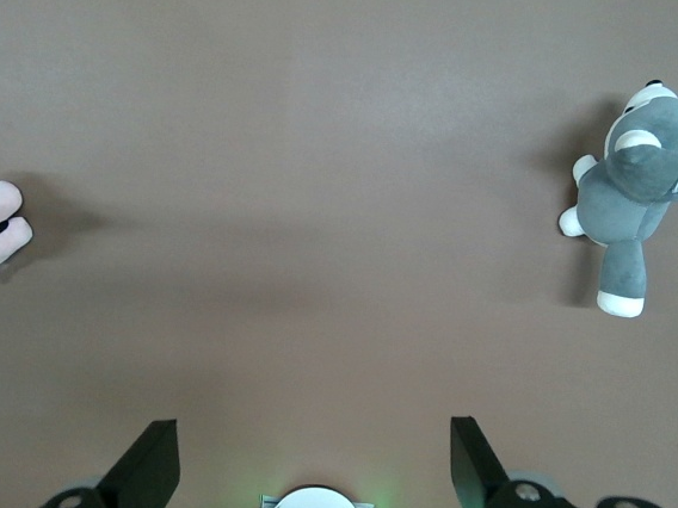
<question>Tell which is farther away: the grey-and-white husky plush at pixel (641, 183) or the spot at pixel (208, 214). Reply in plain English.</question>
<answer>In this photo, of the grey-and-white husky plush at pixel (641, 183) and the spot at pixel (208, 214), the more distant one is the spot at pixel (208, 214).</answer>
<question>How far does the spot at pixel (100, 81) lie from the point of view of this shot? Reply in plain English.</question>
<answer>Relative to the camera, the spot at pixel (100, 81) sits at a depth of 0.614 meters.</answer>
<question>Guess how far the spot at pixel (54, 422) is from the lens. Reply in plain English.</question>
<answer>The range from the camera to the spot at pixel (54, 422) is 0.725 meters.</answer>
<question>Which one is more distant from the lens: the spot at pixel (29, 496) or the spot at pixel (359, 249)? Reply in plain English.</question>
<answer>Given the spot at pixel (29, 496) and the spot at pixel (359, 249), the farther one from the lens is the spot at pixel (29, 496).</answer>
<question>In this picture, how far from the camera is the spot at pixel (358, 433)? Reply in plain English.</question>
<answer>The range from the camera to the spot at pixel (358, 433) is 0.719 meters.</answer>
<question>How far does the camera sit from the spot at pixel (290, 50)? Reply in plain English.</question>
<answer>The z-distance from the camera to the spot at pixel (290, 50) is 0.602 meters.</answer>
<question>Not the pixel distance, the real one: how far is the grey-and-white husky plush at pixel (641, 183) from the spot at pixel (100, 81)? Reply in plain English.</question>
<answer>The distance of the grey-and-white husky plush at pixel (641, 183) from the spot at pixel (100, 81) is about 0.677 meters.</answer>
